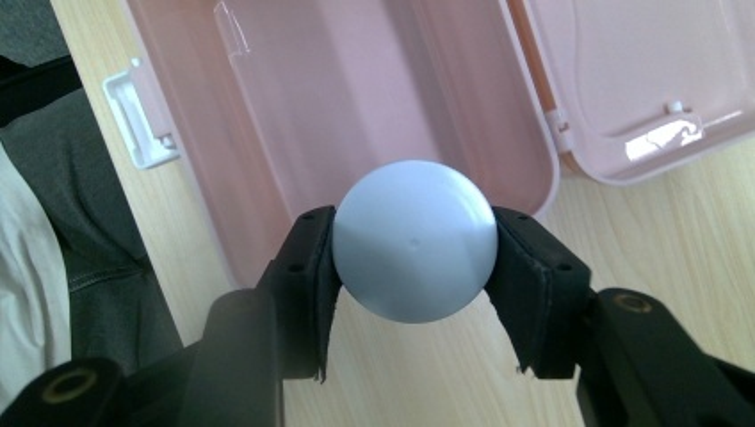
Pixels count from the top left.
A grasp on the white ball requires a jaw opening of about 1.5 in.
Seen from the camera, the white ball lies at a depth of 3.5 in.
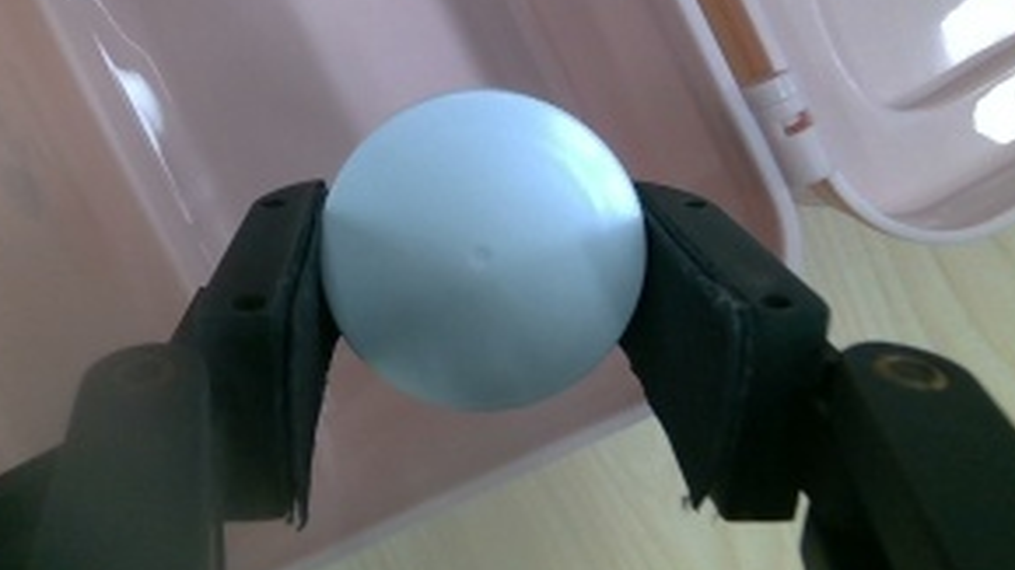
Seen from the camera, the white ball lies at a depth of 3.5 in.
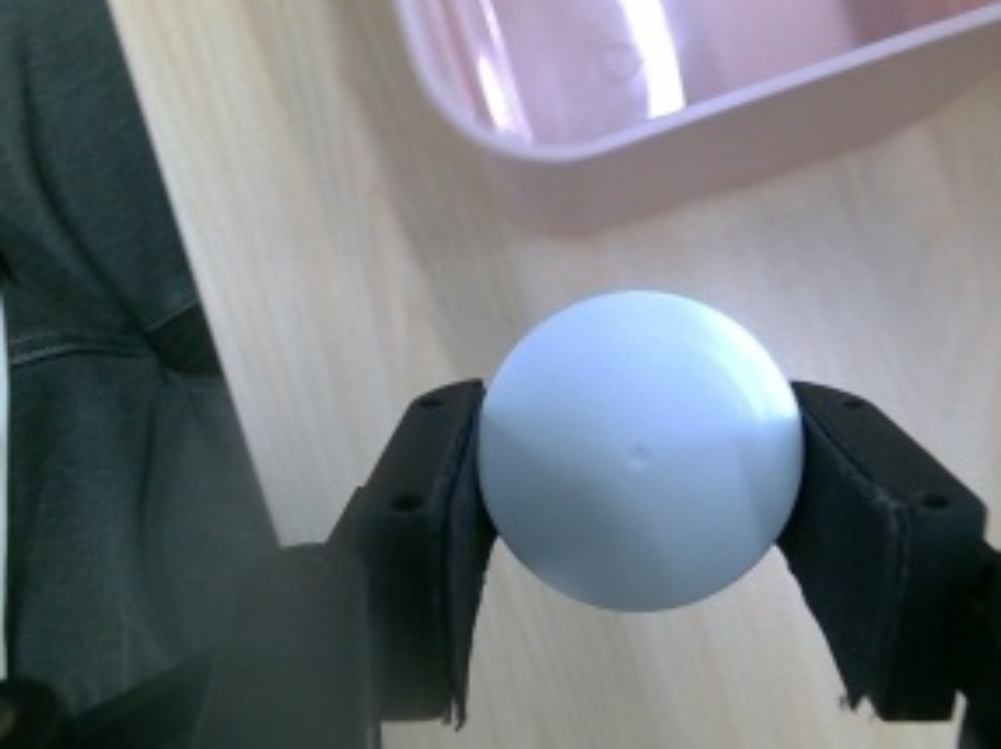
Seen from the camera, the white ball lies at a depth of 3.5 in.
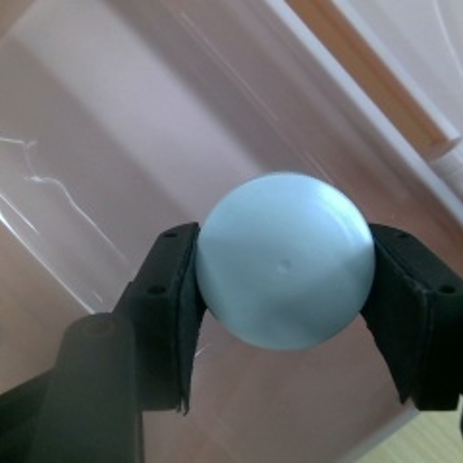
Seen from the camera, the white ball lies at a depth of 3.5 in.
